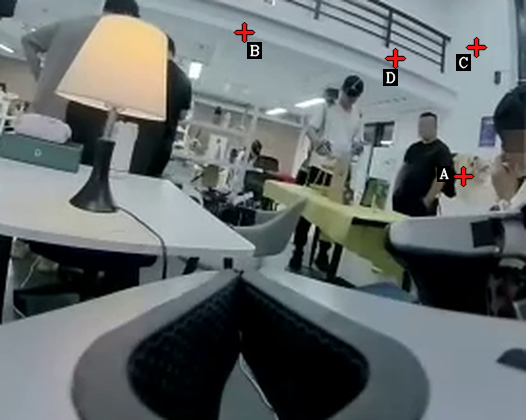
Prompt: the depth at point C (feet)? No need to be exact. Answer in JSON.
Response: {"estimate_ft": 11}

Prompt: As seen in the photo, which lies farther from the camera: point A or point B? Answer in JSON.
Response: {"estimate": "point A"}

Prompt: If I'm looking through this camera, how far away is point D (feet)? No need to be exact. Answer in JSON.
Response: {"estimate_ft": 12}

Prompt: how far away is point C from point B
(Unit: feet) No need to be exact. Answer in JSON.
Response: {"estimate_ft": 12}

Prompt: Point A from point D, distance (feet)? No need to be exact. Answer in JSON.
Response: {"estimate_ft": 6}

